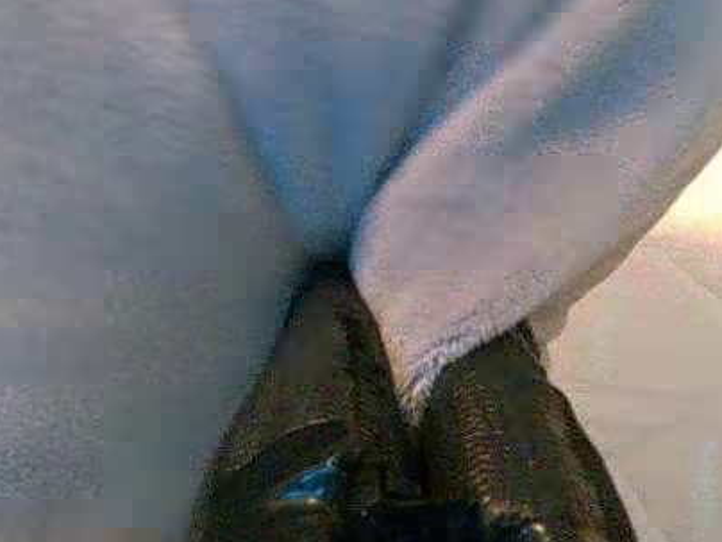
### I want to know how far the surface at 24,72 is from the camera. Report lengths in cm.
6.1 cm

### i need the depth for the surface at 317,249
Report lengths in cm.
8.3 cm

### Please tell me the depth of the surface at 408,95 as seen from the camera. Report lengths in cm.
7.7 cm

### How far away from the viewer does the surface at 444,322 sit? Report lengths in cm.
7.4 cm

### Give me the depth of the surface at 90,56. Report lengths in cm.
6.3 cm

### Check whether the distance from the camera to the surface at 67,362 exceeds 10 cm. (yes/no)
no

